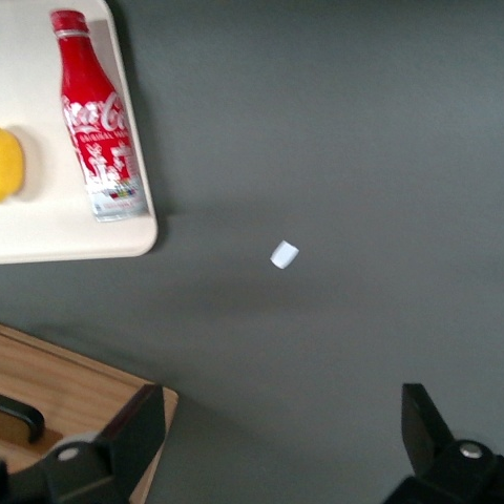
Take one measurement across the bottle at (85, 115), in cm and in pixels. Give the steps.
Actual size ≈ 5.3 cm
Endpoints: (65, 120), (123, 106)
Size in pixels = sqrt((123 - 65)^2 + (120 - 106)^2) = 60 px
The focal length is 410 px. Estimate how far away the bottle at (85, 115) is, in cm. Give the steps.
Distance from the camera = focal length * actual size / size in pixels = 410 * 5.3 / 60 = 36.2 cm
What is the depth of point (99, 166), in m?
0.378
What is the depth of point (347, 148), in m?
0.398
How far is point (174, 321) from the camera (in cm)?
48.2
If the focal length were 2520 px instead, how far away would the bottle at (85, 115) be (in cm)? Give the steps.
Distance from the camera = focal length * actual size / size in pixels = 2520 * 5.3 / 60 = 222.6 cm
